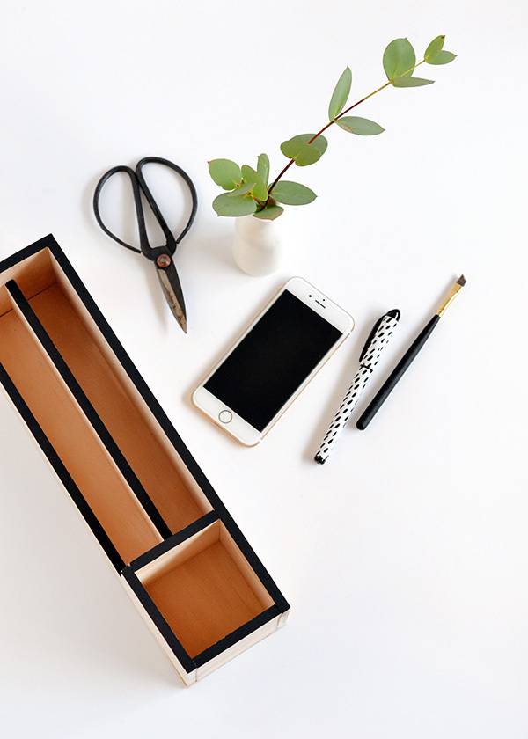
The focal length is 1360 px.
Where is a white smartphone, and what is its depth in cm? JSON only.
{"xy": [272, 362], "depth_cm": 112.1}
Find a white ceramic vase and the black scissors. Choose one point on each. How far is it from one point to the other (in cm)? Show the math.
White ceramic vase: pixel (256, 245), depth: about 108.8 cm
Black scissors: pixel (146, 248), depth: about 112.5 cm
Difference in the image plane: about 9.1 cm
Depth difference = 112.5 - 108.8 = 3.7 cm
Total distance = sqrt(difference in the image plane^2 + depth difference^2) = sqrt(9.1^2 + 3.7^2) = 9.8 cm
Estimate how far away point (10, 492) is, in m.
1.102
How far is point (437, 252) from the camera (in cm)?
115.7
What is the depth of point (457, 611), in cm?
110.0
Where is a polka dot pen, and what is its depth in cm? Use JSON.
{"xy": [358, 381], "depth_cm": 111.0}
